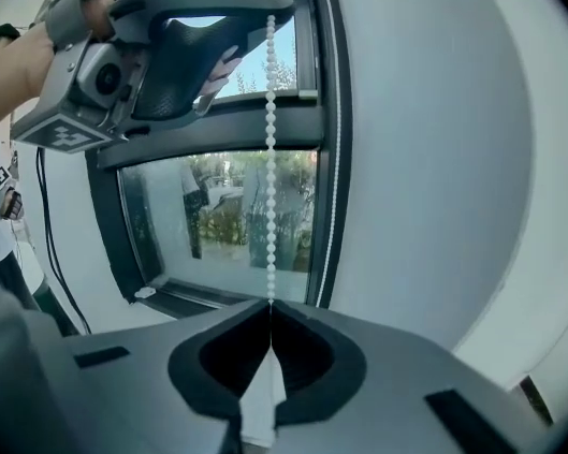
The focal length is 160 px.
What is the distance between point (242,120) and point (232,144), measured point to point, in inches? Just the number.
1.9

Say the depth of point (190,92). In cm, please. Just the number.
7.4

